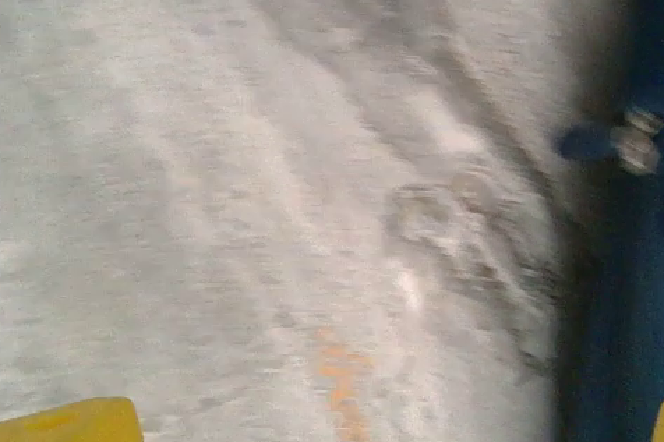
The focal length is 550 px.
The span of the small metal zip puller at column 634, row 138 from edge to edge is 1.6 cm.
Lengthwise, the small metal zip puller at column 634, row 138 comes in at around 2.3 cm.
The picture puts the small metal zip puller at column 634, row 138 at a depth of 20.1 cm.
